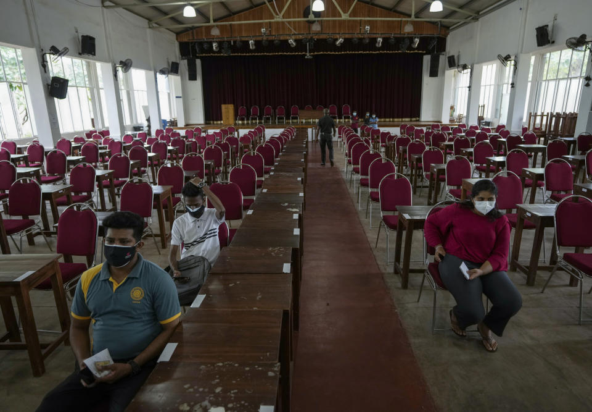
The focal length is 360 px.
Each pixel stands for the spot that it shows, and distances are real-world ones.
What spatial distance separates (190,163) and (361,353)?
5369mm

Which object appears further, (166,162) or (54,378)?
(166,162)

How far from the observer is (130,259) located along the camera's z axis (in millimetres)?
2037

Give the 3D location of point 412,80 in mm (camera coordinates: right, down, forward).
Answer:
(6863, -7352, 21375)

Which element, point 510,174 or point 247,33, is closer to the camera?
point 510,174

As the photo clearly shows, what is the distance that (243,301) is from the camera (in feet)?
7.06

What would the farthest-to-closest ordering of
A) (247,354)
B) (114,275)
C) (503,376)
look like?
(503,376) > (114,275) > (247,354)

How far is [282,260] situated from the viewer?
271 cm

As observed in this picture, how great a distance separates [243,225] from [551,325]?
2935 mm

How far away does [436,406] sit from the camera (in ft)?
7.82

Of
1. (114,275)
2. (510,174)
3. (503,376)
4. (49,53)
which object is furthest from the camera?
(49,53)

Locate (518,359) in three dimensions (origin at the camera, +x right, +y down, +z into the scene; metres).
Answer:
(1.72, 1.18, 2.81)

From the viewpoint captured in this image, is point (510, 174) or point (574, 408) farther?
point (510, 174)

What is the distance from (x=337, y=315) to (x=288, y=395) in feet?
4.48

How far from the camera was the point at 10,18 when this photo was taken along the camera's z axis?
9.22 meters

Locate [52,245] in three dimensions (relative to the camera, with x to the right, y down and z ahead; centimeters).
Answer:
(-352, 57, 526)

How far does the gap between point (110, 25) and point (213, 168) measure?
9529 mm

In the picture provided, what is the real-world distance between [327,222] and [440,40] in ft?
57.3

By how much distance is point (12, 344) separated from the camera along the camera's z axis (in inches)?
115

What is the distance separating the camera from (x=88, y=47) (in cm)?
1182

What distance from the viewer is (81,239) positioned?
11.0 ft

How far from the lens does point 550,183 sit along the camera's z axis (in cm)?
574

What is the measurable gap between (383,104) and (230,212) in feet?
63.5
